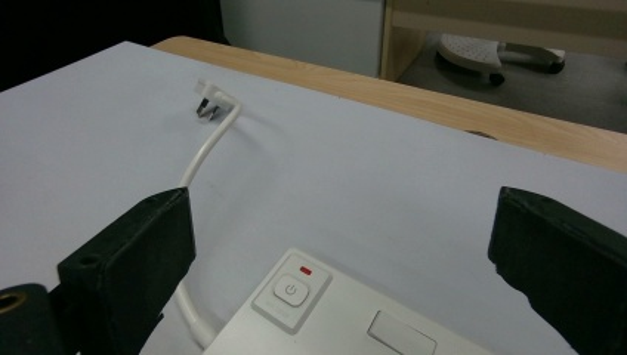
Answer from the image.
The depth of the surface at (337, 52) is 58 in.
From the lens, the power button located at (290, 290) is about 7 in away.
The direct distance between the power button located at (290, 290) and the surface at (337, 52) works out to 58 in.
